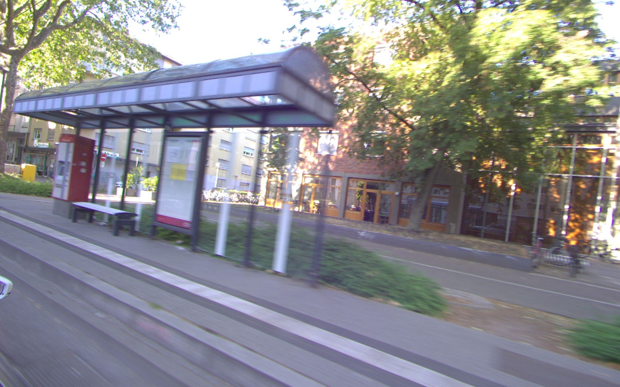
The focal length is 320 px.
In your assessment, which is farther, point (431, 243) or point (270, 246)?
point (431, 243)

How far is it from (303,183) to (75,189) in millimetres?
18574

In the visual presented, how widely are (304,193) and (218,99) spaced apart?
21.9 metres

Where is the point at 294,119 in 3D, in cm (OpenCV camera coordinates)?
(-26, -123, 491)

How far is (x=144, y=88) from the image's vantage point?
4.65 metres

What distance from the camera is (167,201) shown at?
6.43 meters

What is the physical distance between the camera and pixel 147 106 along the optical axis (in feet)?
15.8

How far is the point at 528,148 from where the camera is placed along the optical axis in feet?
48.6

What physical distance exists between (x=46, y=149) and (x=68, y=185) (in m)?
36.2

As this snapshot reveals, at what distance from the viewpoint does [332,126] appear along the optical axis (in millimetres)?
4430

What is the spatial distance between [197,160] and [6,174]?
1722 cm

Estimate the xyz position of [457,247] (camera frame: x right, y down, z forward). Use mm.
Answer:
(4918, 1461, 10746)

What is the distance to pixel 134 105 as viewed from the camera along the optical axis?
15.8 feet

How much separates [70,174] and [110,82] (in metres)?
3.60

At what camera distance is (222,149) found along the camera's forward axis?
4666cm

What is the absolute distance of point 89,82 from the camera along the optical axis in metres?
6.24

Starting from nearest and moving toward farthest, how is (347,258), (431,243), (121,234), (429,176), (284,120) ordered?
(284,120) < (347,258) < (121,234) < (431,243) < (429,176)

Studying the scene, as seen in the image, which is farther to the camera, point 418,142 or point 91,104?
point 418,142

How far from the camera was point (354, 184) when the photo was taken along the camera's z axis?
77.2 ft

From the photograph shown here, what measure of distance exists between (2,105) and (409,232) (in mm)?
19027

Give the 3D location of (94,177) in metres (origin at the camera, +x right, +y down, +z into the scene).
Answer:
(-5.30, -0.58, 7.78)

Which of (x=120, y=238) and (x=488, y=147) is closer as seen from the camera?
(x=120, y=238)

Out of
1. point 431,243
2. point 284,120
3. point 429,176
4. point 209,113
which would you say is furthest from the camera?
point 429,176
